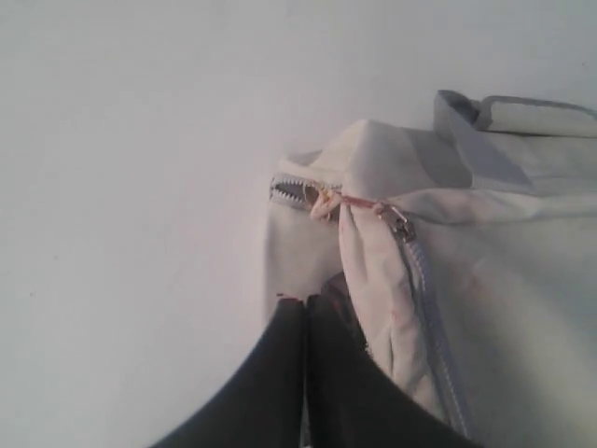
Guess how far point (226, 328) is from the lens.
Judging by eye, point (226, 328) is 36.9 cm from the camera.

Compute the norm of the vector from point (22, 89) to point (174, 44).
From point (22, 89) to point (174, 44) it is 13.6 cm.

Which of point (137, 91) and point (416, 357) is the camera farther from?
Comparing point (137, 91) with point (416, 357), the object at greater depth is point (137, 91).

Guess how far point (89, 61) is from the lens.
Measured from the camera, point (89, 61) is 41.5 cm away.

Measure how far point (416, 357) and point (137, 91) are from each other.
The real-world distance between point (416, 357) and point (137, 91) is approximately 32.3 cm.

